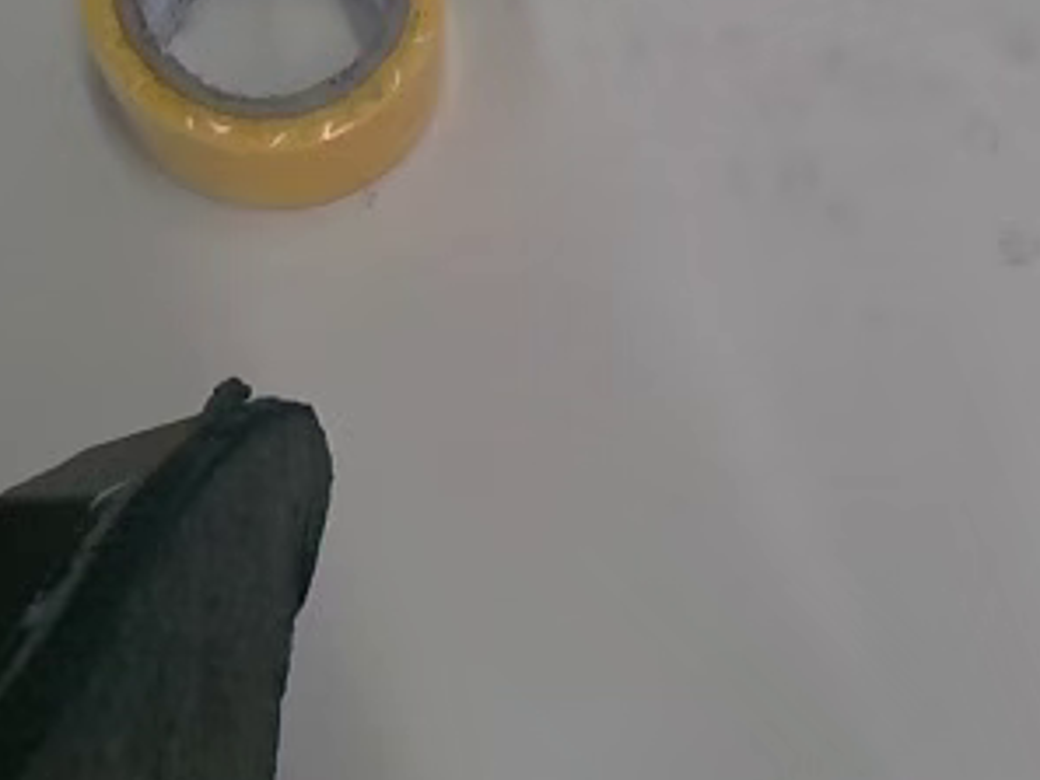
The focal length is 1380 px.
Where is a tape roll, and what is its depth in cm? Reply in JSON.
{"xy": [267, 22], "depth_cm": 19.2}
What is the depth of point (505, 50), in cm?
19.8
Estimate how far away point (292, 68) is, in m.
0.190
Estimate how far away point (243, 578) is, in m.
0.083
